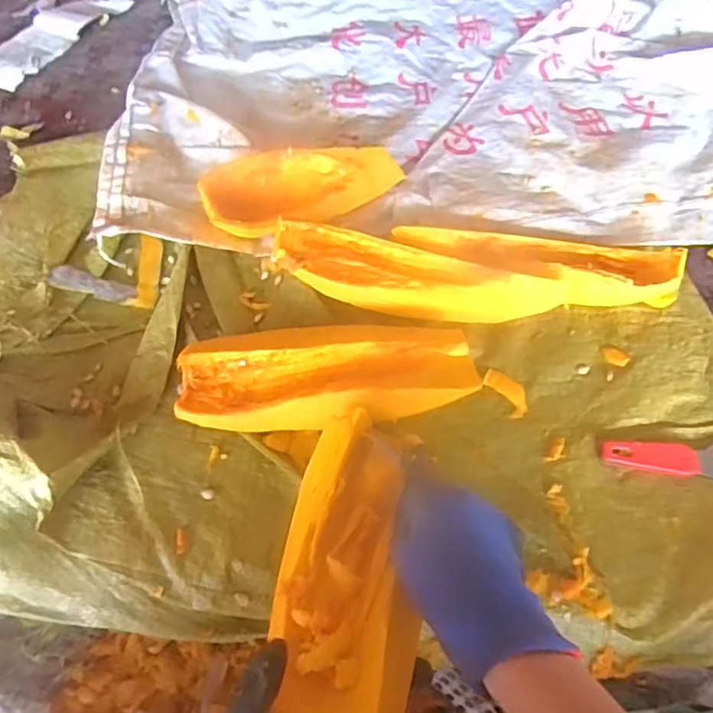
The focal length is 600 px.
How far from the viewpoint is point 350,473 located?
0.466 metres

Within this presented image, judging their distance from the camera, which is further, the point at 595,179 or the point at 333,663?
the point at 595,179

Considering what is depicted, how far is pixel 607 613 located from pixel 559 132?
57.1cm

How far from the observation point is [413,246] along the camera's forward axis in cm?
63.0

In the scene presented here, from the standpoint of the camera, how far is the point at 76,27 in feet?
2.917

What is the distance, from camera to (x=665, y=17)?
924 mm

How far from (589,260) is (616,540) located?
0.939 feet

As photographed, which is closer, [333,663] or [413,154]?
[333,663]

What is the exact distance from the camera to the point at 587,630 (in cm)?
46.1

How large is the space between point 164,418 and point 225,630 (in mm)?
191

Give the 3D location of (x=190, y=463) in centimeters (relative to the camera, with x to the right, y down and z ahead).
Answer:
(-14.8, 9.5, 53.2)

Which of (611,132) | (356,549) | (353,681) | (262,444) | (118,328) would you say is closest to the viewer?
(353,681)

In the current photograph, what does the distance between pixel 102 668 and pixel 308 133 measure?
0.700 m

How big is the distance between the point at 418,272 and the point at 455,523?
0.252 meters

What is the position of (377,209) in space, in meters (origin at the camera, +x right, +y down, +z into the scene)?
(0.024, -0.165, 0.676)

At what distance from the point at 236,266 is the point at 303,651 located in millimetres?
398

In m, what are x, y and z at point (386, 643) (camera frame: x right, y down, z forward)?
(0.020, 0.189, 0.395)

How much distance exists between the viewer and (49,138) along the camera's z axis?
73.8 cm

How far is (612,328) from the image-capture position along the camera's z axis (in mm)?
617

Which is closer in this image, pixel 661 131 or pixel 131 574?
pixel 131 574

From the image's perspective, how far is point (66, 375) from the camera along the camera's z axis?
0.562 m

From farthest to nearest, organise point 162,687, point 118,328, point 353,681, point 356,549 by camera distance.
point 162,687
point 118,328
point 356,549
point 353,681

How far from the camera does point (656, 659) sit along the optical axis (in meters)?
0.451
